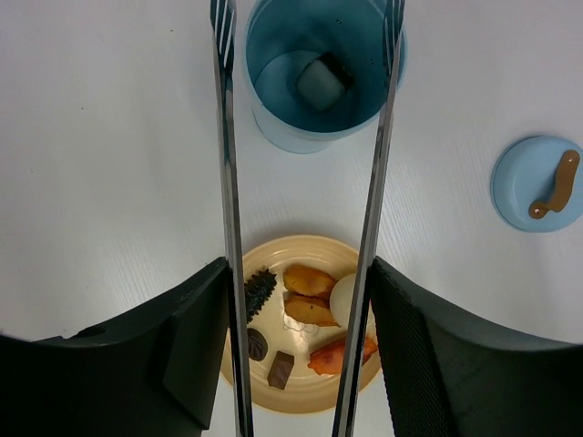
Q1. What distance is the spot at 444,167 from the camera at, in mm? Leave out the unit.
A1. 391

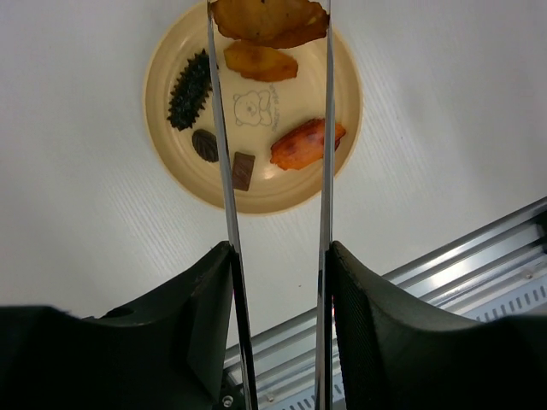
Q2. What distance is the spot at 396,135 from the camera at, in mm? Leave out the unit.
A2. 344

